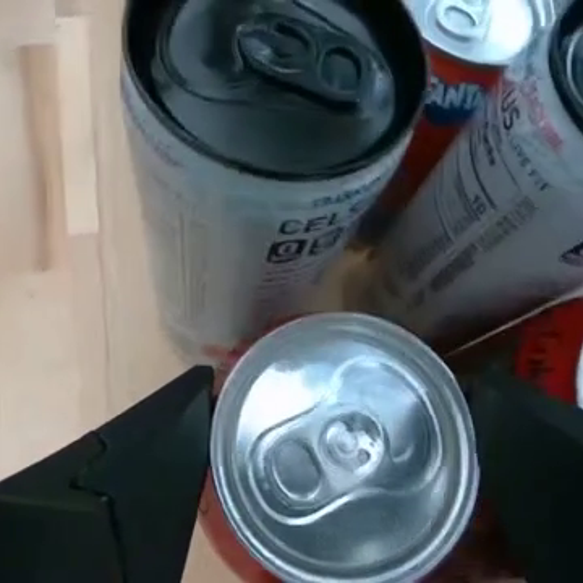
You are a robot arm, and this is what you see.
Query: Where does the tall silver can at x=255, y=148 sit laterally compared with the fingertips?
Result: Left by 1.7 cm.
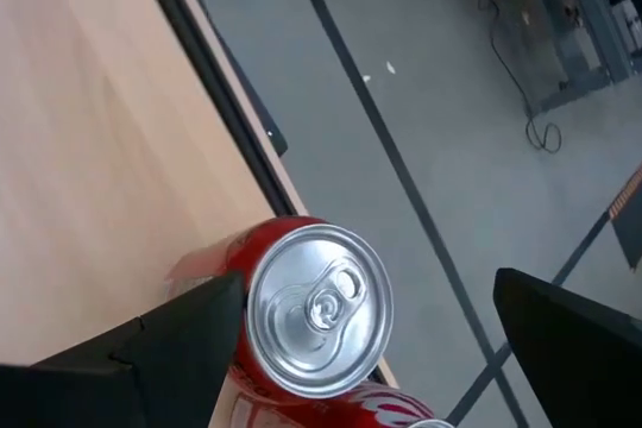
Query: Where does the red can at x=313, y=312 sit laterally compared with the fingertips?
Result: Left by 1.8 cm.
